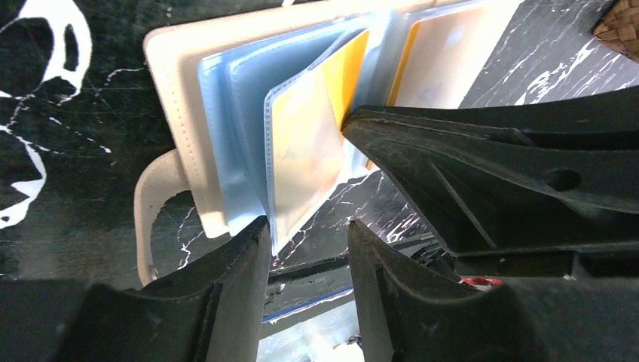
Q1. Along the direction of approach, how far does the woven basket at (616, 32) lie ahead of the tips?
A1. 14.4 centimeters from the fingertips.

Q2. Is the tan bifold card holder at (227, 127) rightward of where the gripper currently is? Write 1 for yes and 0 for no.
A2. 0

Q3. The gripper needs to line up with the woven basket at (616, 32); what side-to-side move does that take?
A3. Maybe 21.3 centimeters to the right.

